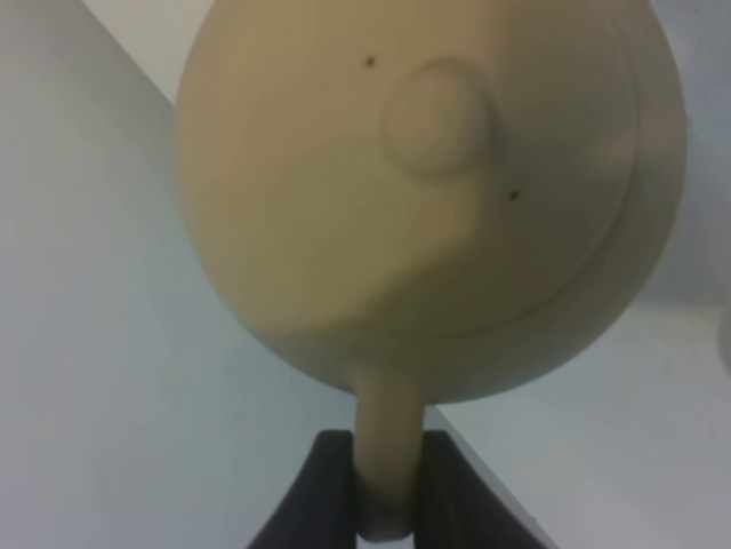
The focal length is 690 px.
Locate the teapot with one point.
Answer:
(434, 193)

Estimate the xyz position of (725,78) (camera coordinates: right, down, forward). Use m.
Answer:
(0.092, -0.049, 0.178)

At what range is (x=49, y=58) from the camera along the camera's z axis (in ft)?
1.27

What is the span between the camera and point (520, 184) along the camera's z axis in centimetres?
8.7

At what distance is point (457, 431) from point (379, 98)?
0.29m

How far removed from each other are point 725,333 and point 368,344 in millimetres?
169

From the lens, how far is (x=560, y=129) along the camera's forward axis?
87 millimetres

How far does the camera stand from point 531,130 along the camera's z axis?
0.281 ft

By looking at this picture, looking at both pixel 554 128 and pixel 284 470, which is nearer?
pixel 554 128

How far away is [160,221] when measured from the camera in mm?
383

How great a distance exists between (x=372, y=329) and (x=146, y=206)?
0.32 m

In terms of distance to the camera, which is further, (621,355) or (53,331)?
(53,331)

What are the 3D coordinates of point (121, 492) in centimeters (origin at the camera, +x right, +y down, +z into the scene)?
(-13.2, 11.9, 38.0)

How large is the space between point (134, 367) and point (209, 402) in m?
0.04

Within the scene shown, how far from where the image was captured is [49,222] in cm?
38.3

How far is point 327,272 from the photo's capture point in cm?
9.0

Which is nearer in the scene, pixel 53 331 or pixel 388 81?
pixel 388 81

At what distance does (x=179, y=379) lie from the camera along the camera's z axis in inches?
15.03
